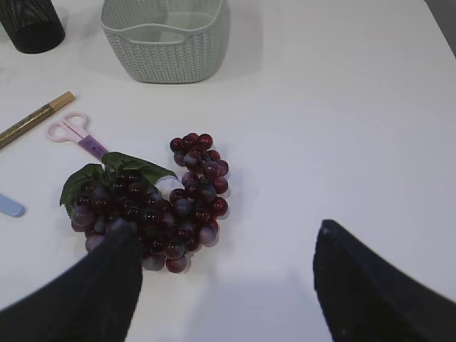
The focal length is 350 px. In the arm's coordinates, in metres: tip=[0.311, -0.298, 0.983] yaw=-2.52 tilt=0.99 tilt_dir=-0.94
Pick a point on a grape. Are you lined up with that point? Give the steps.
Grape: at (153, 206)
Where the gripper would land if lowered straight down: (225, 320)
Gap right in the image ~ -0.062 m
Gap up in the image ~ 0.086 m
Image right, in the arm's axes = (cos(yaw), sin(yaw)) = (cos(-2.52), sin(-2.52)) = (-0.813, -0.582)
Image up, in the arm's axes = (-sin(yaw), cos(yaw)) = (0.582, -0.813)
Move = gap right * image right + gap up * image up = -0.062 * (-0.813, -0.582) + 0.086 * (0.582, -0.813) = (0.100, -0.034) m
Goal = tip + move = (0.311, -0.298) + (0.100, -0.034) = (0.411, -0.332) m
Distance to move = sqrt(0.100**2 + (-0.034)**2) = 0.106 m
Lined up (within 0.02 m)? 0.106 >= 0.02, so no
